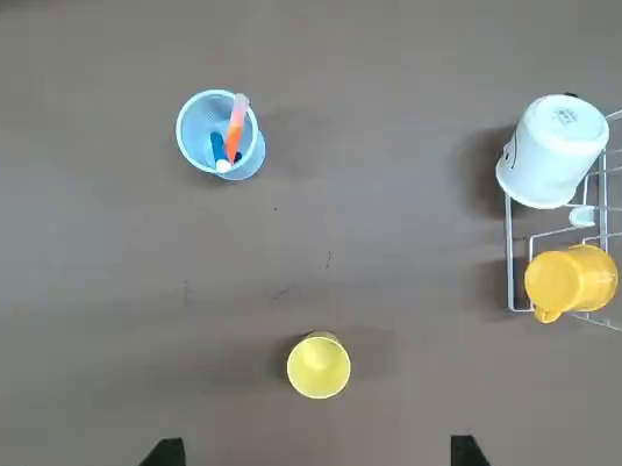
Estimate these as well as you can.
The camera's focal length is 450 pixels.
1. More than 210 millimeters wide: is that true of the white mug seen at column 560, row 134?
no
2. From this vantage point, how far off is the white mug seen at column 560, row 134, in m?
0.445 meters
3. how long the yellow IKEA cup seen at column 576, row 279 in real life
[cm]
9.6 centimeters
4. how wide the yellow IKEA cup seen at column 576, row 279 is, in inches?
2.6 inches
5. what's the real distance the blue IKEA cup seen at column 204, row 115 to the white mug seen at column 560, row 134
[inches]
15.4 inches
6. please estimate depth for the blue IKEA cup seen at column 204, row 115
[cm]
52.4 centimeters
